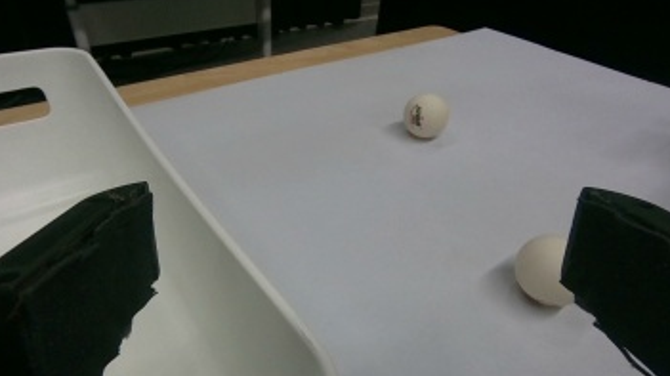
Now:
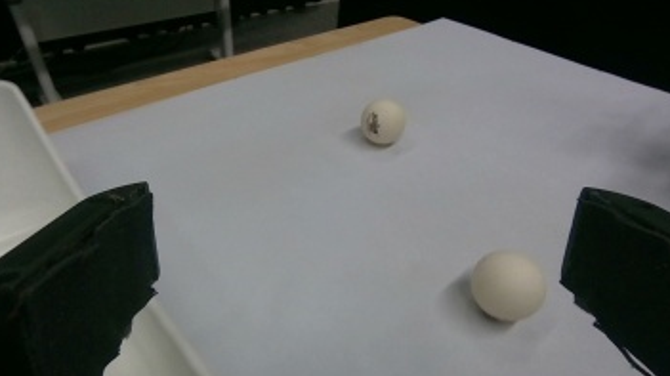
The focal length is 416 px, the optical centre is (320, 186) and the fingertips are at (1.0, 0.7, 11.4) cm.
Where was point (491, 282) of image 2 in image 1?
[536, 266]
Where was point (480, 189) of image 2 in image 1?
[522, 184]
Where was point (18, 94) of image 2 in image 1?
[94, 63]
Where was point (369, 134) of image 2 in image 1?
[412, 127]
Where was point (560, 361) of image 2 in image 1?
[608, 350]
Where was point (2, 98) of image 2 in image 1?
[78, 65]
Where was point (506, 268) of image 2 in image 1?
[551, 252]
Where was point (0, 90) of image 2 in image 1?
[77, 57]
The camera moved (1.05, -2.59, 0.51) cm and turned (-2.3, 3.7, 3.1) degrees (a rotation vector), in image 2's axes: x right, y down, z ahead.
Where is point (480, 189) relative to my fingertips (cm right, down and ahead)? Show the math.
Same point in image 1: (522, 184)
Lens distortion: small
Without the rotation = (522, 184) rotated by (2.3, -3.7, -3.1) degrees = (489, 158)
Disparity in y = 158 - 189 = -31 px
Pixels from centre = 158 - 186 = -28 px
Depth = (focal length * move down - pixels from centre * move ahead) / disparity = (416 * (-2.59) - (-28) * 0.51) / (-31) = (-1077.44 - (-14.28)) / (-31) = -1063.16 / (-31) = 34.3 cm
Right of the camera = (x - centre x) * depth / focal length = (480 - 320) * 34.3 / 416 = 13.2 cm
Down from the camera = (y - centre y) * depth / focal length = (189 - 186) * 34.3 / 416 = 0.2 cm
Offset = (right, down, depth) - fingertips = (13.2, 0.2, 34.3) - (1.0, 0.7, 11.4) = (12.2, -0.5, 22.9) cm
Between the fingers? no
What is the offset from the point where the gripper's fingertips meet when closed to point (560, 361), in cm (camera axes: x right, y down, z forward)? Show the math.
Same point in image 1: (608, 350)
Lens distortion: small
Without the rotation = (608, 350) rotated by (2.3, -3.7, -3.1) degrees = (574, 311)
Disparity in y = 311 - 361 = -50 px
Pixels from centre = 311 - 186 = 125 px
Depth = (focal length * move down - pixels from centre * move ahead) / disparity = (416 * (-2.59) - 125 * 0.51) / (-50) = (-1077.44 - 63.75) / (-50) = -1141.19 / (-50) = 22.8 cm
Right of the camera ~ 13.3 cm
Down from the camera ~ 9.7 cm
Offset = (right, down, depth) - fingertips = (13.3, 9.7, 22.8) - (1.0, 0.7, 11.4) = (12.3, 9.0, 11.4) cm
Between the fingers? no
